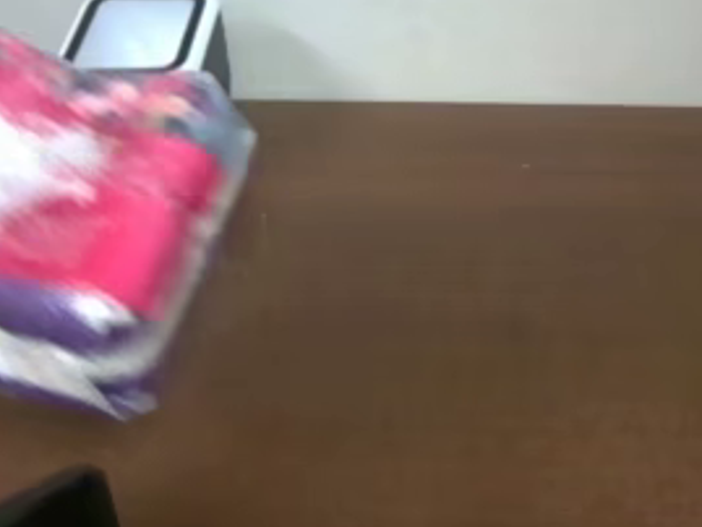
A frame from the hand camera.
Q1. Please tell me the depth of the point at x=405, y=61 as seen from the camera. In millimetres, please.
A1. 619 millimeters

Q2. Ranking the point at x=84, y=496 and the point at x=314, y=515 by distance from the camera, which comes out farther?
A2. the point at x=314, y=515

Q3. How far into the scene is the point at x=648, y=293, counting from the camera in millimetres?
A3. 406 millimeters

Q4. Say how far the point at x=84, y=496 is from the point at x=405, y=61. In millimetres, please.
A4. 552 millimeters

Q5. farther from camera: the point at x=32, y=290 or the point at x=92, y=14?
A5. the point at x=92, y=14

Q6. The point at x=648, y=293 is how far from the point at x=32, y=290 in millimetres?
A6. 272 millimeters

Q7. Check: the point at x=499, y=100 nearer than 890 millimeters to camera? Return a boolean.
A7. true

